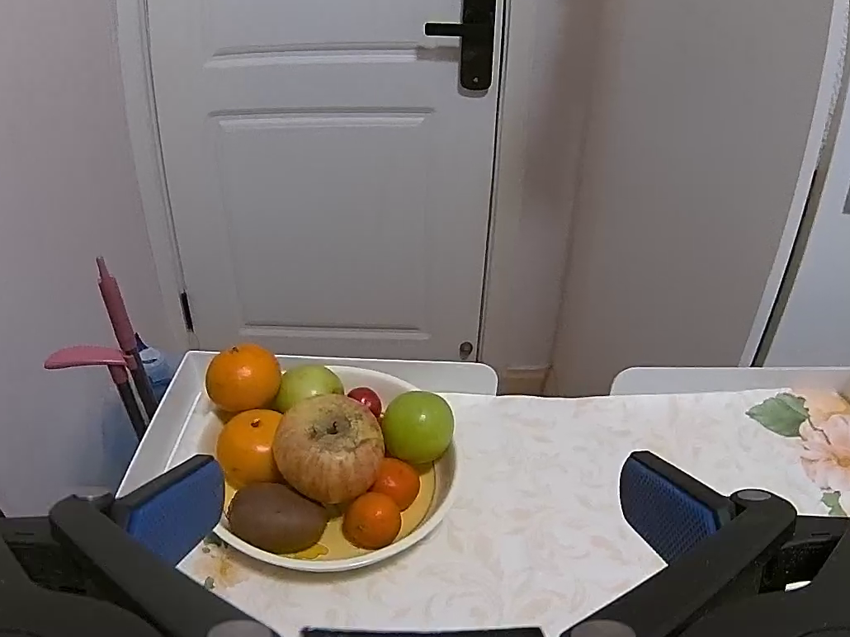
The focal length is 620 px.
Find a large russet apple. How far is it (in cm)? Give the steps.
Pixel: (329, 446)
Endpoints: (279, 424), (378, 471)
Apparent size = √((378 − 279)² + (471 − 424)²) = 110 px
Actual size ≈ 7.1 cm
Depth = focal length × actual size / apparent size = 620 × 7.1 / 110 = 40.0 cm
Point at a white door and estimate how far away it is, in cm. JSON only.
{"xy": [332, 79], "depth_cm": 123.7}
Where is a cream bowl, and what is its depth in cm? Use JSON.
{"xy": [431, 521], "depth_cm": 39.1}
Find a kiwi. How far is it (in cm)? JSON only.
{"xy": [276, 518], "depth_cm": 38.1}
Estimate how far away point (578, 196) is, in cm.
134.6
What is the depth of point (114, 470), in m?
1.253
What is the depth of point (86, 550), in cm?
7.4
